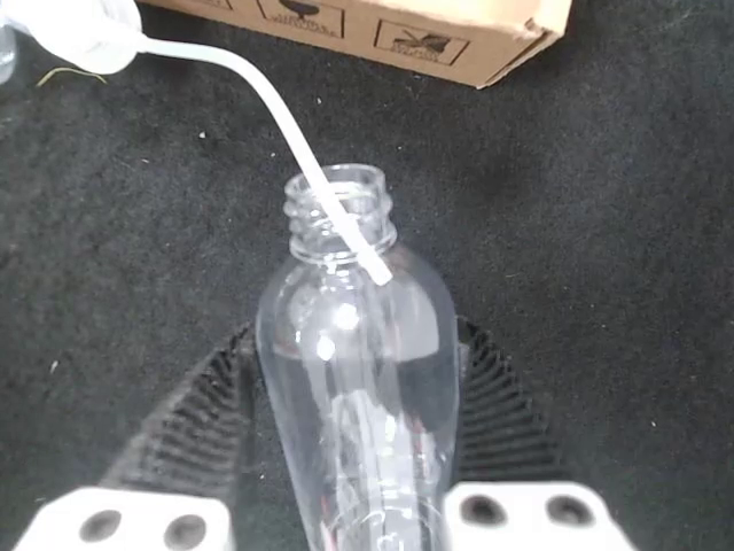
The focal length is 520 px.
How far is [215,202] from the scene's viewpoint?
172 millimetres

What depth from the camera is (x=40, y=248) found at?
6.78 inches

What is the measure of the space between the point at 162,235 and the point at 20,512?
11.1cm

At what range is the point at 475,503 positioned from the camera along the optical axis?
0.078 m

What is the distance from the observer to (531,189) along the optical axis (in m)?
0.175

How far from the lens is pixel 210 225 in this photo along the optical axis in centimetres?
17.3

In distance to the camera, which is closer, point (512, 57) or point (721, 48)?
point (512, 57)

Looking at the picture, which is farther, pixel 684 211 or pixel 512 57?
pixel 684 211

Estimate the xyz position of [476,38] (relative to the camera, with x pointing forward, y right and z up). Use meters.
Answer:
(0.130, 0.029, 0.057)

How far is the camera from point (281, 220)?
173 mm

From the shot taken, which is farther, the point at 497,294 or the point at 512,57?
the point at 497,294

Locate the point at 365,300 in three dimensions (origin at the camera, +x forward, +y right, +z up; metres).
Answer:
(0.118, 0.001, -0.007)

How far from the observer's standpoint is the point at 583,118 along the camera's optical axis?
0.173 metres

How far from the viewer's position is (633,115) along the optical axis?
0.173 m

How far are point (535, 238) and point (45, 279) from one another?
164 mm

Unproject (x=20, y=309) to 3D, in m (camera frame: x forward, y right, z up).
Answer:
(0.174, -0.114, -0.013)

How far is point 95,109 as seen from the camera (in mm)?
168

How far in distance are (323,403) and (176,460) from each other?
35 mm

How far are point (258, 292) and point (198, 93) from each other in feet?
0.220

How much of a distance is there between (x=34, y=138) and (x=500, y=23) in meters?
0.146
